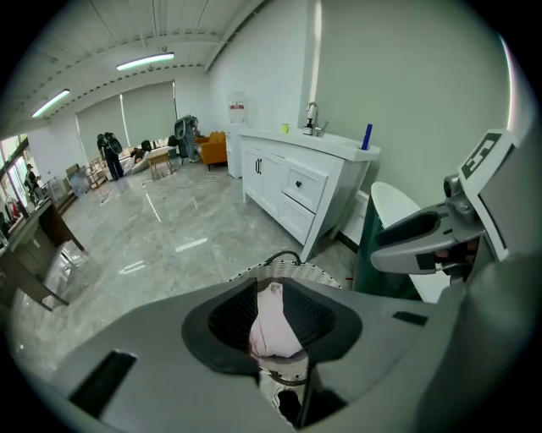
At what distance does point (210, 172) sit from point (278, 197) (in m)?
1.907

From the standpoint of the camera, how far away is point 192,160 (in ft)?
8.937

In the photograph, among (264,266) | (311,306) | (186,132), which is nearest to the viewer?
(311,306)

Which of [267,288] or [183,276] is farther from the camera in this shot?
[183,276]

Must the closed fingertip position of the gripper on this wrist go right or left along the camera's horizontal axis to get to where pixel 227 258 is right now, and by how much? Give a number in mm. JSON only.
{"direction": "left", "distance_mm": 326}

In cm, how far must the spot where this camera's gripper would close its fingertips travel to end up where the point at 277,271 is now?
42.3

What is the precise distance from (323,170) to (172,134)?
15.971ft

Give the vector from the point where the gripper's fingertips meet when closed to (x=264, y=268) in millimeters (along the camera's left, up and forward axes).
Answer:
(31, -140, 348)

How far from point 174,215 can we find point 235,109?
5.274 ft

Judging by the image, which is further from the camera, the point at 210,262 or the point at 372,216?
the point at 210,262

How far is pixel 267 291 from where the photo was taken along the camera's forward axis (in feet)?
1.701

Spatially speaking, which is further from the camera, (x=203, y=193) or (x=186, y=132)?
(x=186, y=132)

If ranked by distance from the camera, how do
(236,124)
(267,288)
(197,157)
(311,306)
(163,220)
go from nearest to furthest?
(311,306) < (267,288) < (163,220) < (236,124) < (197,157)

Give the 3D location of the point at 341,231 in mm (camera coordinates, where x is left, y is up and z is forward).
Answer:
(-642, -131, 1068)

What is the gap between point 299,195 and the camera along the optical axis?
2.331 ft

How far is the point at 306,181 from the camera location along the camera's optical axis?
63.0 centimetres

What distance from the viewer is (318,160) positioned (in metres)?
0.531

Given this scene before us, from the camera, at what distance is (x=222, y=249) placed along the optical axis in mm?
937

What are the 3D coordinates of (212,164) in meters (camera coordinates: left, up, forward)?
(1.298, 1.167, 2.574)

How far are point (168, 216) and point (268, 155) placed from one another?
4.060ft

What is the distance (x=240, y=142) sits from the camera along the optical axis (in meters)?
1.714

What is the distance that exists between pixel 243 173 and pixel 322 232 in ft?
3.016

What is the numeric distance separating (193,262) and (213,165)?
2406 mm

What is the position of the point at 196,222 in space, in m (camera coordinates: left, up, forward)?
(0.723, -0.058, 1.151)

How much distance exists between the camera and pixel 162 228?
1044 millimetres

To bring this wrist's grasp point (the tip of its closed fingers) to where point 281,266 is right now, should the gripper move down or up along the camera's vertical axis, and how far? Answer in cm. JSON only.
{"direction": "down", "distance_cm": 14.1}

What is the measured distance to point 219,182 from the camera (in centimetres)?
188.1
